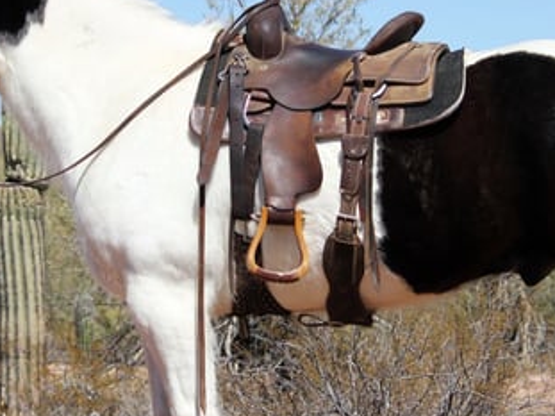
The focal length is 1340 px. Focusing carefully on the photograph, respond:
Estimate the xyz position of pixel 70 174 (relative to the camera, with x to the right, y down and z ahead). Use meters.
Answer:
(-0.92, -0.15, 5.97)

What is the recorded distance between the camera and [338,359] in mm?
7608

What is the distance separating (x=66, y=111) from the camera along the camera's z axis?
6026 millimetres

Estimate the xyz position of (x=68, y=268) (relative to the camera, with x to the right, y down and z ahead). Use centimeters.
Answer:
(-259, 75, 1667)

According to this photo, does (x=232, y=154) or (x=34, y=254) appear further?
(x=34, y=254)

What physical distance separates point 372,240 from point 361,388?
2193mm

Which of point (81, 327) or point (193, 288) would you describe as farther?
point (81, 327)

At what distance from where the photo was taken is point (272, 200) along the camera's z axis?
17.7ft

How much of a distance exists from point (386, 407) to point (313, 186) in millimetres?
2347

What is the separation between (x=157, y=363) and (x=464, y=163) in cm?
156

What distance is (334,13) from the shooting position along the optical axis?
11549 mm

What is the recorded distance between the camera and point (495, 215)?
5293 mm

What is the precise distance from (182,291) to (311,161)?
2.52 ft

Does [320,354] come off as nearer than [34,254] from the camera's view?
Yes

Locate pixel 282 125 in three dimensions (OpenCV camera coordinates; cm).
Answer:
(2, -34, 549)

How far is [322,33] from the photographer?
37.4ft

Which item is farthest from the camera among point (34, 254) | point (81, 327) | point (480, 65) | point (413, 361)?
point (81, 327)

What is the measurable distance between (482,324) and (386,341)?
1.86 feet

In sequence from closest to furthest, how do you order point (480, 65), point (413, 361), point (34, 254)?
point (480, 65) < point (413, 361) < point (34, 254)

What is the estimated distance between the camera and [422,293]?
5509 millimetres

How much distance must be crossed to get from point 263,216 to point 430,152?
724 mm

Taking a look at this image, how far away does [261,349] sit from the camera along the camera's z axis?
9.38m

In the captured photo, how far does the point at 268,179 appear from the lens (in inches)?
213
